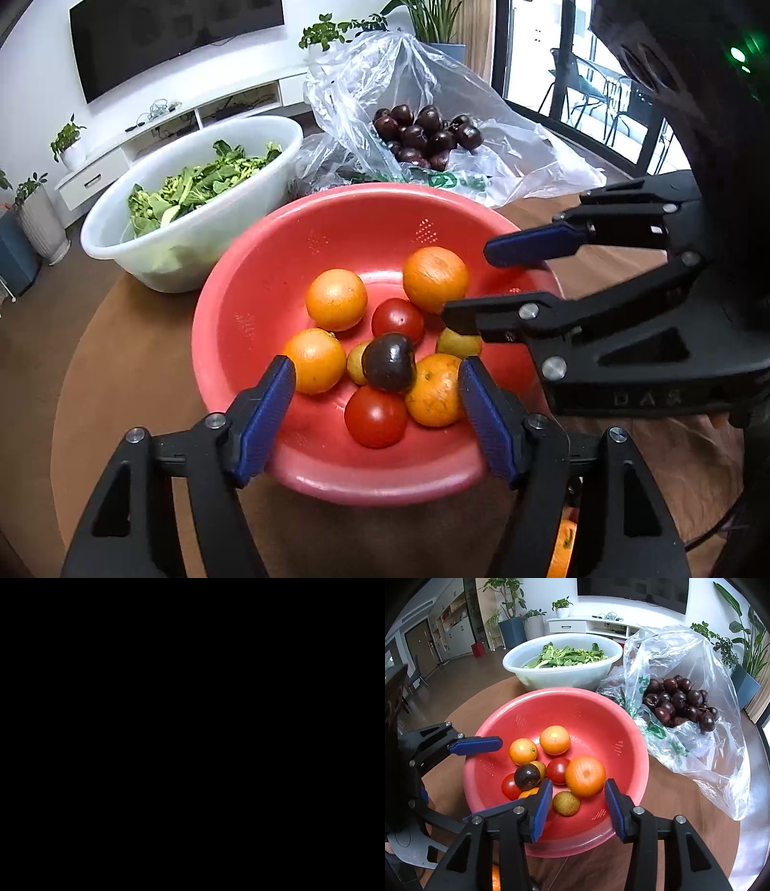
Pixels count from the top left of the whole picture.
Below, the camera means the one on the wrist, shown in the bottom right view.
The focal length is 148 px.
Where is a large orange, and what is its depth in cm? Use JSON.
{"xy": [585, 776], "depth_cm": 13.0}
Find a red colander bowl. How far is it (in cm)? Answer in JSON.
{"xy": [553, 693], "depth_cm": 18.9}
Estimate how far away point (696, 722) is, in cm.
17.2
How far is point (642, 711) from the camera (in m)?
0.16
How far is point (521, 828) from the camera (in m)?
0.07
